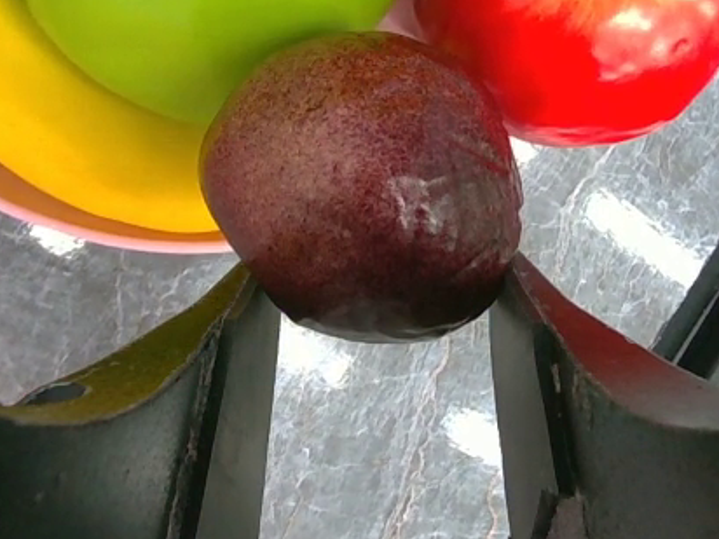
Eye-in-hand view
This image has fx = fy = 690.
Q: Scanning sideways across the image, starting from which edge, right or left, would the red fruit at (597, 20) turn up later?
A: Left
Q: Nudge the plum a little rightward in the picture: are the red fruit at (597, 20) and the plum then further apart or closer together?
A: Closer together
